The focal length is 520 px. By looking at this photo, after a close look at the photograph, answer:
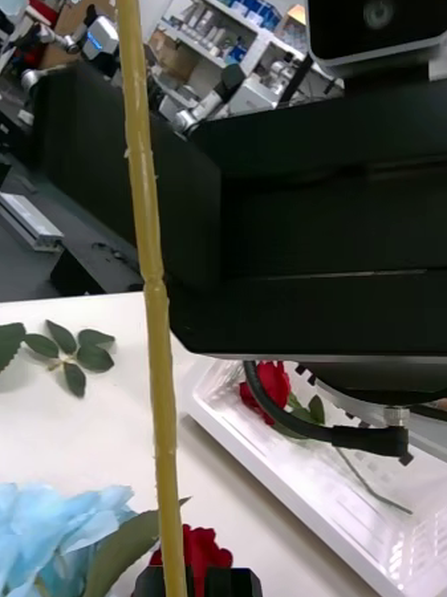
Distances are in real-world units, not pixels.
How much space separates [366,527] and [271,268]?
623 millimetres

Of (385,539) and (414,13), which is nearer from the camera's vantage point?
(414,13)

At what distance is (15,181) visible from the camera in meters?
3.16

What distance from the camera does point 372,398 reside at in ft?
0.61

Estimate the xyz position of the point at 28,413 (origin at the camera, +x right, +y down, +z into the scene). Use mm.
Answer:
(-178, 105, 463)

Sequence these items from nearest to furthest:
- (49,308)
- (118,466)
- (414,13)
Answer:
1. (414,13)
2. (118,466)
3. (49,308)

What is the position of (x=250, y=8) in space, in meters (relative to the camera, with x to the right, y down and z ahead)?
(0.265, -2.947, 5.408)

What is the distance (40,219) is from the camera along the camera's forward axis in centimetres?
269.3

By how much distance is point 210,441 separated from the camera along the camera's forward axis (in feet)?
2.00

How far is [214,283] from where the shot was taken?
13.3 cm

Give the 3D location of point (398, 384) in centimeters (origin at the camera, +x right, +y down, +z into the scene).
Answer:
(5.7, 2.8, 17.2)

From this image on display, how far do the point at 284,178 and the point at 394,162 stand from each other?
0.081 feet

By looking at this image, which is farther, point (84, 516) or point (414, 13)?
point (84, 516)

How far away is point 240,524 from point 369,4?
1.573 ft

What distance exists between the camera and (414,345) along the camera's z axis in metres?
0.11

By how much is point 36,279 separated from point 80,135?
241.1 centimetres

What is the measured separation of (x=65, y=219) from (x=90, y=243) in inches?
11.33

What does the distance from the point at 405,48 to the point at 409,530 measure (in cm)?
69.3

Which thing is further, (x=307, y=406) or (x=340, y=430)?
(x=307, y=406)

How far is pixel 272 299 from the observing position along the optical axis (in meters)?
0.13

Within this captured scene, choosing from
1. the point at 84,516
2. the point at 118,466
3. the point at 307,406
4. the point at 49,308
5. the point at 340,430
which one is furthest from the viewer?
the point at 307,406

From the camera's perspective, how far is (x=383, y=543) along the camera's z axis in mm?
643

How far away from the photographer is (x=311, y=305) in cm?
12.3
